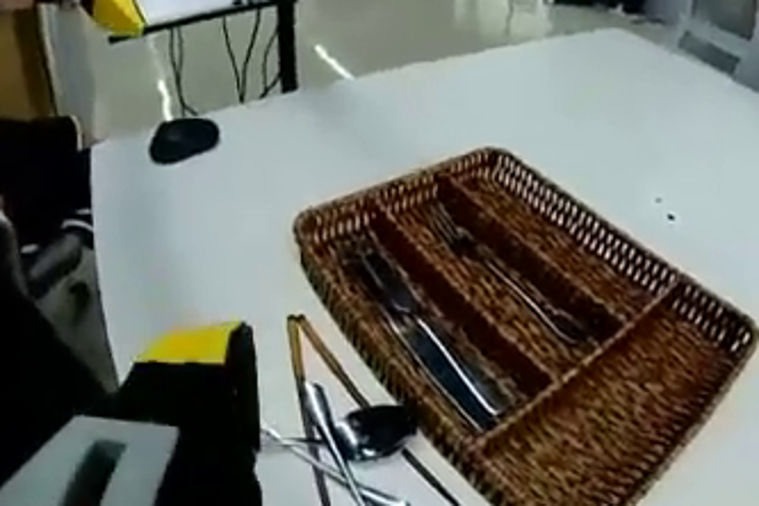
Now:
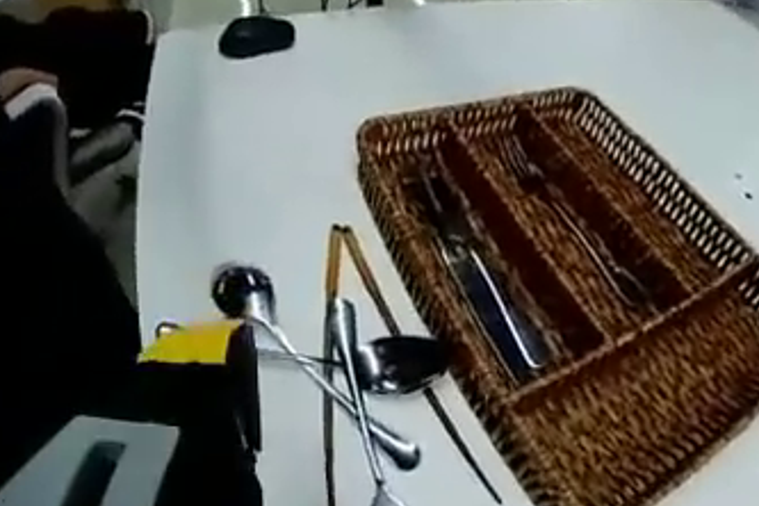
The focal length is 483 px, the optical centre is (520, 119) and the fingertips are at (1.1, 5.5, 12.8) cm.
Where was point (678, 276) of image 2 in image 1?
[609, 309]
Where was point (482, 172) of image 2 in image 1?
[413, 244]
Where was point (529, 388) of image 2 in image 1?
[493, 433]
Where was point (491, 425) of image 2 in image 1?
[466, 471]
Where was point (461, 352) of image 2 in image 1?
[426, 412]
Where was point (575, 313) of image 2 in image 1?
[520, 360]
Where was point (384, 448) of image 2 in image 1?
out of view
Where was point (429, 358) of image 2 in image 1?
[399, 423]
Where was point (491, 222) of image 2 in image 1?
[430, 289]
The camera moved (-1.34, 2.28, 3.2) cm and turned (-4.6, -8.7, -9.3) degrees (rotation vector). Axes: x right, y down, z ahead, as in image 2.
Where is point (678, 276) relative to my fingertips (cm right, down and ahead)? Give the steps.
Same point in image 1: (609, 309)
Lens distortion: too large to triangulate
Depth by eye ≈ 33.6 cm
Right of the camera ≈ 11.8 cm
Down from the camera ≈ 11.9 cm
From the fingertips = (right, down, depth) - fingertips = (11.8, 11.9, 33.6) - (1.1, 5.5, 12.8) = (10.7, 6.4, 20.8) cm
Would the fingertips close on that exact spot? no
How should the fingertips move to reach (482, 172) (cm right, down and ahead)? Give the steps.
Same point in image 1: (413, 244)
Lens distortion: too large to triangulate
Depth by eye ≈ 38.7 cm
Right of the camera = (x - centre x) * depth / focal length = (482 - 520) * 38.7 / 483 = -3.0 cm
Down from the camera = (y - centre y) * depth / focal length = (172 - 119) * 38.7 / 483 = 4.2 cm
From the fingertips = (right, down, depth) - fingertips = (-3.0, 4.2, 38.7) - (1.1, 5.5, 12.8) = (-4.1, -1.3, 25.9) cm
Would the fingertips close on that exact spot? no
